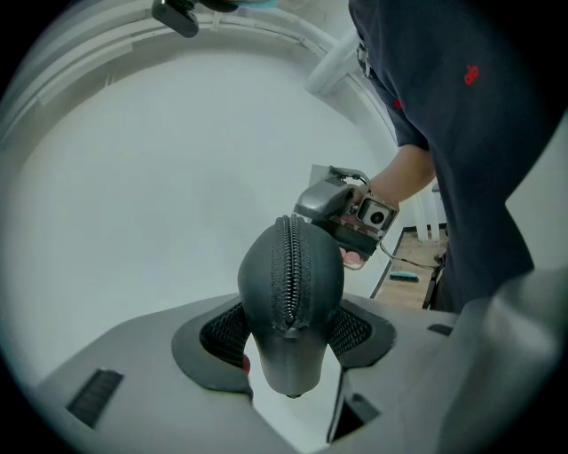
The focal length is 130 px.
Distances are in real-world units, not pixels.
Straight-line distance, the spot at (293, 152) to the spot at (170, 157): 66.5 centimetres.
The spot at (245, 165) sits 62.2 centimetres from the camera.
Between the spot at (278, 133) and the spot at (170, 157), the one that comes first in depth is the spot at (170, 157).
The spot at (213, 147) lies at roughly 55.7 centimetres from the camera.
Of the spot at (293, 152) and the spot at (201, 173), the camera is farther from the spot at (293, 152).
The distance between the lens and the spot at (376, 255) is 97.6 centimetres.
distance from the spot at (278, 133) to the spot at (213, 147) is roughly 40.5 centimetres
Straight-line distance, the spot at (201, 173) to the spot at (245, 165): 21.6 centimetres.
